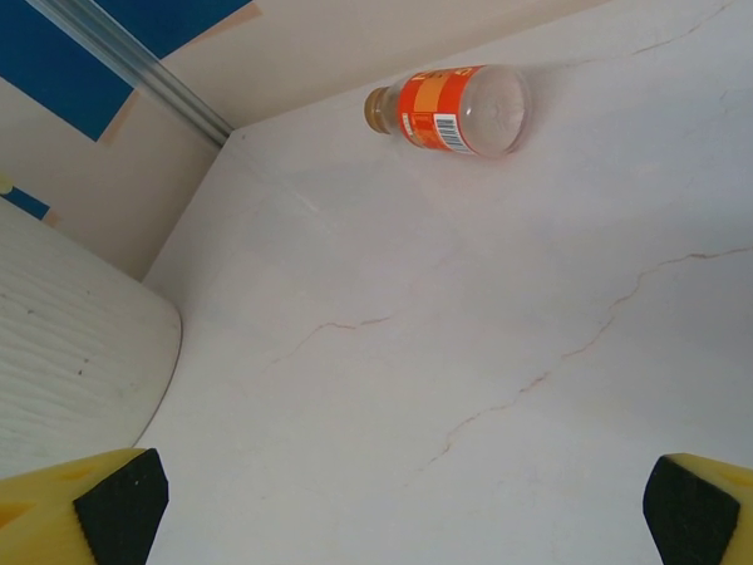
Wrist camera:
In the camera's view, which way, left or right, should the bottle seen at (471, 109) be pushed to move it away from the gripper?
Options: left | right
right
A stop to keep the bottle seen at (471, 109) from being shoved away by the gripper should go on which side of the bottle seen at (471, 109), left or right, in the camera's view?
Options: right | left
right
